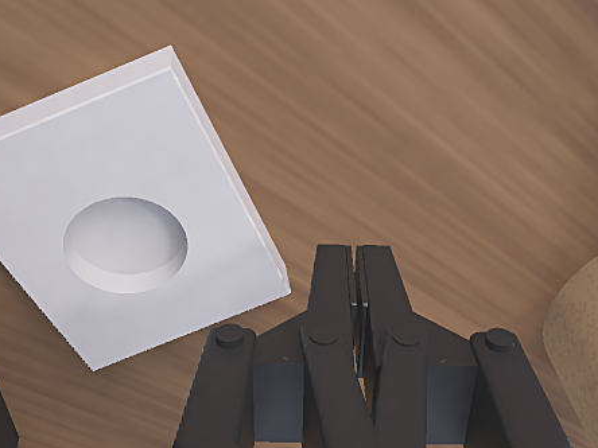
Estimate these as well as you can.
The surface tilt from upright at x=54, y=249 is 90 degrees.
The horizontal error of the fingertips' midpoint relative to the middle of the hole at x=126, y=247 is 47 mm.
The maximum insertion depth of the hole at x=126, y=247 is 7 mm.
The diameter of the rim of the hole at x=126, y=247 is 27 mm.
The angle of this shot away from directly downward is 36 degrees.
